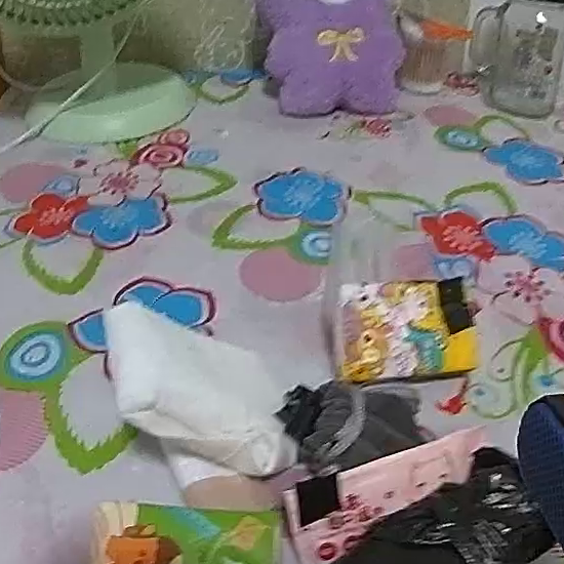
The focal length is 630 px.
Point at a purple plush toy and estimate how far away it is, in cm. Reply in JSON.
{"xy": [330, 21], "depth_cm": 58.8}
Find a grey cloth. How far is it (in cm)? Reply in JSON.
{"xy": [338, 415], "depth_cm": 25.5}
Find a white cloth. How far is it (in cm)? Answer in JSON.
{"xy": [191, 396], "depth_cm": 24.9}
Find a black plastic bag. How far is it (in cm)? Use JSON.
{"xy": [438, 560], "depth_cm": 19.9}
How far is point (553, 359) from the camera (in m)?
0.328
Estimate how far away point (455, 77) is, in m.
0.719
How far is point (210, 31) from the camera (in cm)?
71.1
